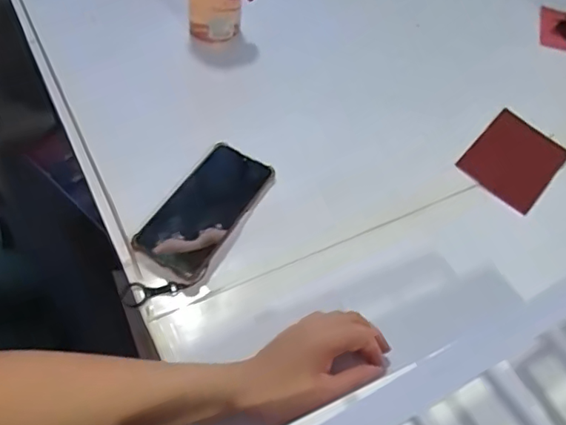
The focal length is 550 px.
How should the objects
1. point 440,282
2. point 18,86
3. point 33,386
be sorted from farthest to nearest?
point 18,86 > point 440,282 > point 33,386

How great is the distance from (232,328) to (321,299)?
95 mm

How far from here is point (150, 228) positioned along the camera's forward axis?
22.05 inches

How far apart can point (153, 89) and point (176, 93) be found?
0.193 ft

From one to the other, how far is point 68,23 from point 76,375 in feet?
3.083

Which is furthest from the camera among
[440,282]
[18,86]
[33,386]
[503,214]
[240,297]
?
[18,86]

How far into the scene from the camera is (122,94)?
1.255m

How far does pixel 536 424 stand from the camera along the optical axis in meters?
0.425

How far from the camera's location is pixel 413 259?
24.16 inches

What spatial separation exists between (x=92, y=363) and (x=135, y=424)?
56 millimetres

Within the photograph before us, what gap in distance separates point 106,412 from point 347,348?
199mm

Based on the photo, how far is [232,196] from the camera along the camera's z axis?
23.61 inches

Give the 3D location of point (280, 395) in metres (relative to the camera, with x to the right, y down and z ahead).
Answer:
(-0.002, 0.147, 0.448)

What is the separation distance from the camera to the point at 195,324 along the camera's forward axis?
52.9 cm

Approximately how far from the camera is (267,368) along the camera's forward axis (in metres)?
0.457

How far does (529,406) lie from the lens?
17.12 inches

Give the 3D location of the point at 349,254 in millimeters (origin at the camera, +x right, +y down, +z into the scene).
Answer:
(71, 45, 602)

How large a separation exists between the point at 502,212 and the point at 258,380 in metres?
0.381

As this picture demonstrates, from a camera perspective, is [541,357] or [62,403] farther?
[541,357]

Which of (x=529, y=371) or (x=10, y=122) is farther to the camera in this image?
(x=10, y=122)

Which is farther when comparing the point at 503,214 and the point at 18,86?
the point at 18,86

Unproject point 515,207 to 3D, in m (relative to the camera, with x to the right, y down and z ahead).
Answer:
(0.277, -0.007, 0.672)

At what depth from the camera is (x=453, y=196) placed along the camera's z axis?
0.667m
